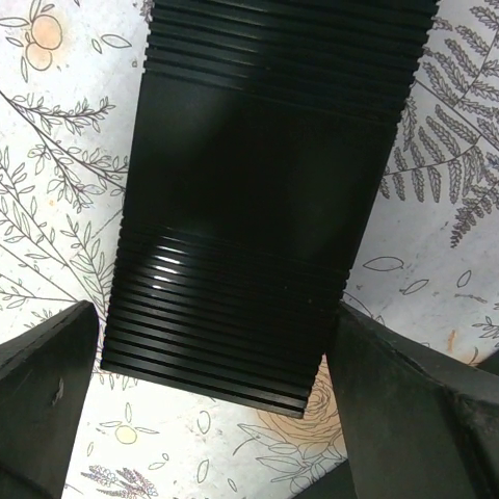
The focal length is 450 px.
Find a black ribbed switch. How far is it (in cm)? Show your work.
Pixel: (279, 77)
Endpoints: (132, 152), (369, 209)
Size in pixels = sqrt((369 - 132)^2 + (209 - 152)^2) = 244 px
Actual size ≈ 6.3 cm
Depth = focal length * actual size / size in pixels = 450 * 6.3 / 244 = 11.6 cm
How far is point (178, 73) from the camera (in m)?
0.110
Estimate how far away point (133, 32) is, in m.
0.134
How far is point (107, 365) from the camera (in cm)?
13.7
